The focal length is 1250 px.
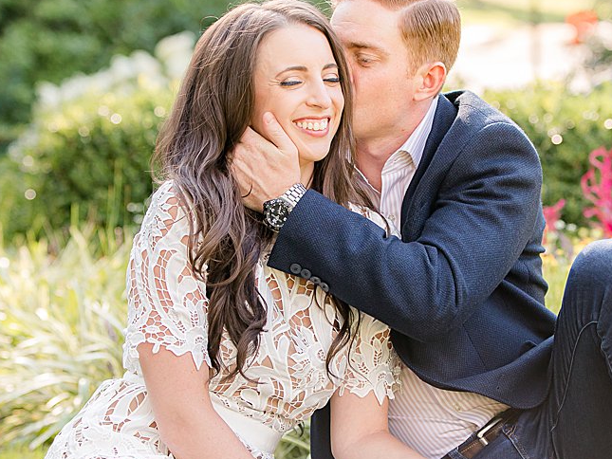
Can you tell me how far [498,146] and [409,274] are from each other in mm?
402

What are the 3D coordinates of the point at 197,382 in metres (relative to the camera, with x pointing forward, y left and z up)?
(2.53, 0.22, -0.31)

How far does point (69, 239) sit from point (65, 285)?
46.0 inches

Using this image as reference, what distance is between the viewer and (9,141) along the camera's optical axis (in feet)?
43.6

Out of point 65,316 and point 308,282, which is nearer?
point 308,282

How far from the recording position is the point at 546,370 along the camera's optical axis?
2755mm

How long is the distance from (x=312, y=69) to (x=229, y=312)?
0.52 m

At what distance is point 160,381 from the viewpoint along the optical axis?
8.29ft

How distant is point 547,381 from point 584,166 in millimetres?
3176

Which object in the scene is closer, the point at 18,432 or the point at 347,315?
the point at 347,315

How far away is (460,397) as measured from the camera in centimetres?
281

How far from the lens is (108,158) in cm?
607

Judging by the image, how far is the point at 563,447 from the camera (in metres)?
2.69

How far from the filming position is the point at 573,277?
2626mm

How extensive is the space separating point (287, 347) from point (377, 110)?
568mm

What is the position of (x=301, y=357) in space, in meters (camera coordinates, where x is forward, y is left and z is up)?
(2.63, 0.01, -0.27)

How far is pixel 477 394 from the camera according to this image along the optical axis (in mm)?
2775

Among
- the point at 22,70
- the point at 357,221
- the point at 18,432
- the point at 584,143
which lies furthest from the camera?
the point at 22,70

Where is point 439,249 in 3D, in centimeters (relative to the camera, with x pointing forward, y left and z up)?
(253, -27, -4)

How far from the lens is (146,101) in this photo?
609cm

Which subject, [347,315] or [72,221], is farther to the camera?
[72,221]

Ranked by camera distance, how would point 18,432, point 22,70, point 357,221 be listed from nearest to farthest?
point 357,221
point 18,432
point 22,70

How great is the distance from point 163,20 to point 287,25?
38.9 feet
